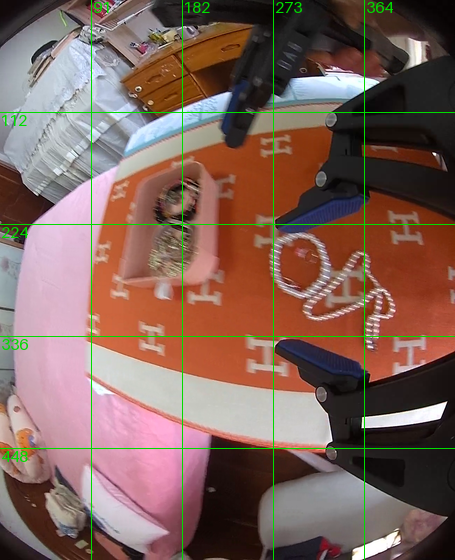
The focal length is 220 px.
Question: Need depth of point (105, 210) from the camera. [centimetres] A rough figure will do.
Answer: 43 centimetres

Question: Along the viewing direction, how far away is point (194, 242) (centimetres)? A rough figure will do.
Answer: 29 centimetres

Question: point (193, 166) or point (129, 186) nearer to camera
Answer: Point (193, 166)

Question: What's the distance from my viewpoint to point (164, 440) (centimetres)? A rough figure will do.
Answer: 45 centimetres

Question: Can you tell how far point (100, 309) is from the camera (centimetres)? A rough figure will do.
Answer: 37 centimetres

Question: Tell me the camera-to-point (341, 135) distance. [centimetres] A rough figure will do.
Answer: 6 centimetres

